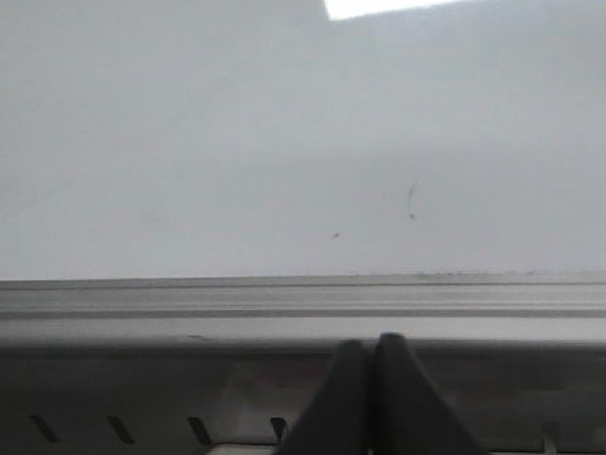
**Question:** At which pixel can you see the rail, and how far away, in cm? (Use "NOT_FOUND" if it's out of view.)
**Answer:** (x=344, y=304), 19.7 cm

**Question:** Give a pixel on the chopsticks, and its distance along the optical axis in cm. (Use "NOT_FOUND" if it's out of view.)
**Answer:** NOT_FOUND

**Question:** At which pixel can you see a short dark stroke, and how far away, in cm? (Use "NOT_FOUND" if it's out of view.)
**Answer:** (x=410, y=201), 20.1 cm

